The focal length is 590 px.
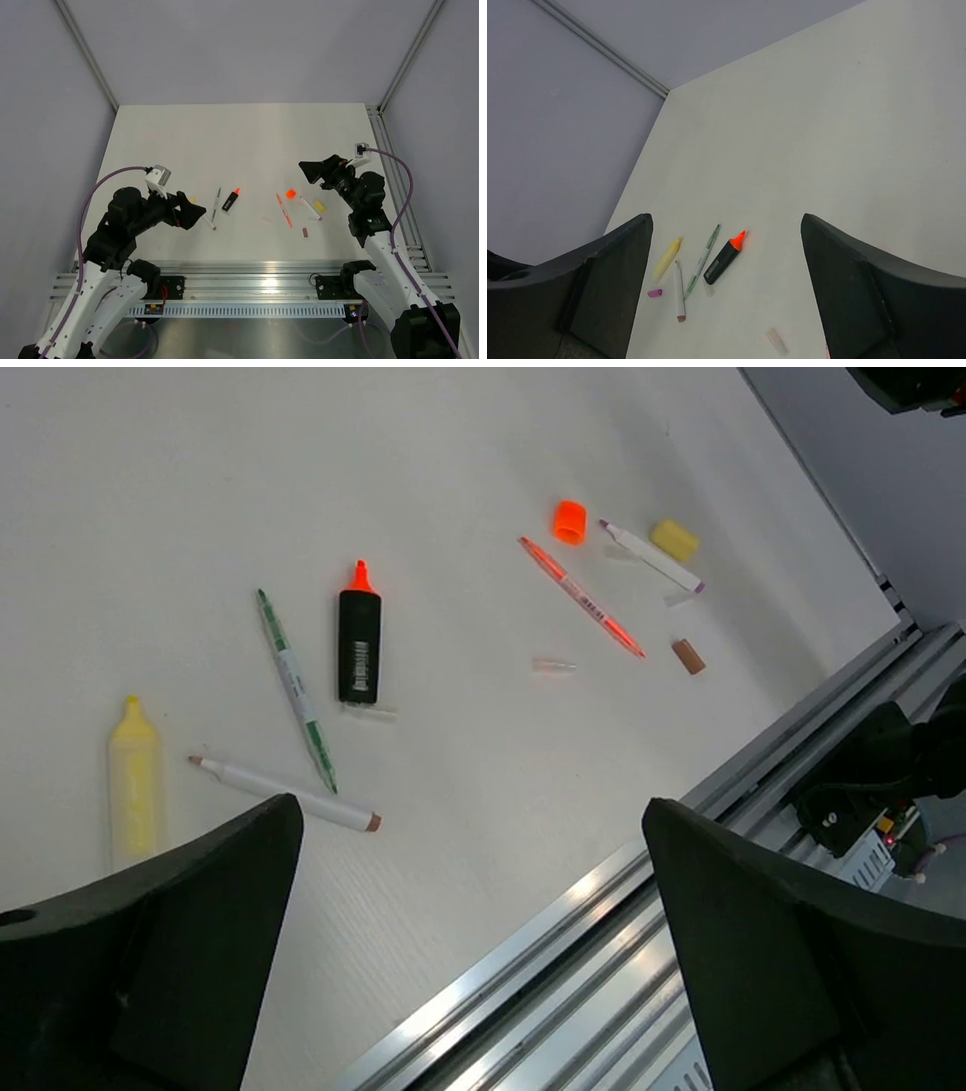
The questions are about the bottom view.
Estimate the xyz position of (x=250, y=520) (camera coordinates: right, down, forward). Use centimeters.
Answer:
(-15.2, -13.9, 37.9)

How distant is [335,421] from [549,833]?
33.4 cm

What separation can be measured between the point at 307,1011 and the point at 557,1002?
15.4 centimetres

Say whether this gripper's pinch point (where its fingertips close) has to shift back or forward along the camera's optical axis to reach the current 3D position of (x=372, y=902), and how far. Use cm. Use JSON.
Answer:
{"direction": "forward", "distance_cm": 19.4}

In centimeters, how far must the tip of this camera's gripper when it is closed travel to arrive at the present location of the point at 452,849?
23.0

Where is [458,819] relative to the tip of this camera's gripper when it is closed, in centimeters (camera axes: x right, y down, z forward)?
(-1.6, 3.5, 23.0)

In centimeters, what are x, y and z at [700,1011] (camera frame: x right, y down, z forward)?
(4.2, 5.3, 11.2)

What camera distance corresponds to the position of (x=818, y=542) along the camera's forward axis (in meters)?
0.64

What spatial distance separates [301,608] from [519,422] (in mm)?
269

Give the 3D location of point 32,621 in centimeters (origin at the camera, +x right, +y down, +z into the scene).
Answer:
(-24.3, -6.1, 31.2)

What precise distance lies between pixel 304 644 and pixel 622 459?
0.36m

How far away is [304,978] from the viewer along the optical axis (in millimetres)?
318

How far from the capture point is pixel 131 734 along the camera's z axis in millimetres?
309

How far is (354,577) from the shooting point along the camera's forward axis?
390 mm

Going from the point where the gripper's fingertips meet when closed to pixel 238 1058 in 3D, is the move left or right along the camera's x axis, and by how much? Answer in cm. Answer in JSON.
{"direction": "left", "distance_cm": 4.5}

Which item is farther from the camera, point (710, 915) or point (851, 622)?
point (851, 622)

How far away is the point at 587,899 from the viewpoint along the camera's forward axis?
0.40 m

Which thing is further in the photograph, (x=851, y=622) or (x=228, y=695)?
(x=851, y=622)

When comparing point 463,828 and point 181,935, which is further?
point 463,828

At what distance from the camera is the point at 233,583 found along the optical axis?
362 mm

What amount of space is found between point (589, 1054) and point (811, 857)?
0.26 meters

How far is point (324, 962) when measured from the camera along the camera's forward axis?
0.33 meters

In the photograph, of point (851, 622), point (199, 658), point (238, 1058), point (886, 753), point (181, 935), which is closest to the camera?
point (181, 935)

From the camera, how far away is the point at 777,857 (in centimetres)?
10.2

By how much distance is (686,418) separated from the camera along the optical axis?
0.60m

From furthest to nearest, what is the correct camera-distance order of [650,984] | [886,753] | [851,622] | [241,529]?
[851,622] > [886,753] > [650,984] > [241,529]

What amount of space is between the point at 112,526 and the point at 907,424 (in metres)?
0.79
